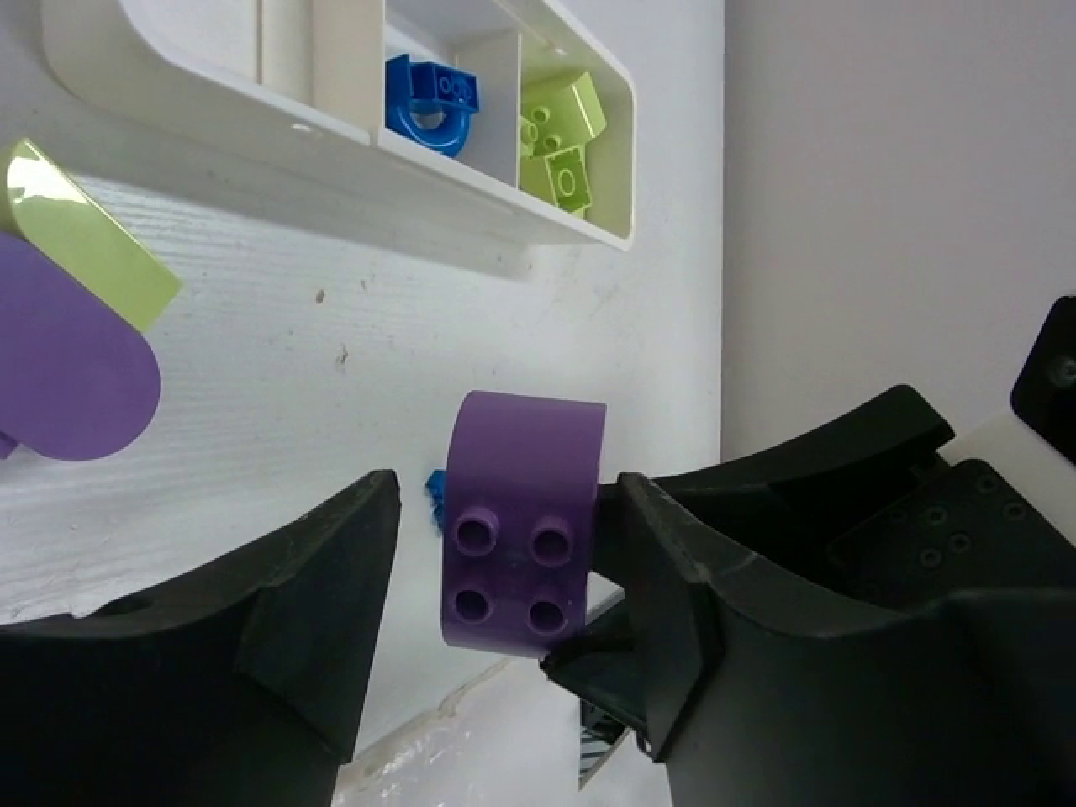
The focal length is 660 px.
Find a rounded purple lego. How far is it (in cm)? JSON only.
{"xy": [522, 474], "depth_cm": 13.5}
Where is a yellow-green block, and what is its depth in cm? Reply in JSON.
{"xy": [46, 209], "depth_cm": 15.4}
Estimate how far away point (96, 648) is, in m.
0.05
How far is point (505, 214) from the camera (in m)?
0.29
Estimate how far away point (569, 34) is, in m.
0.31
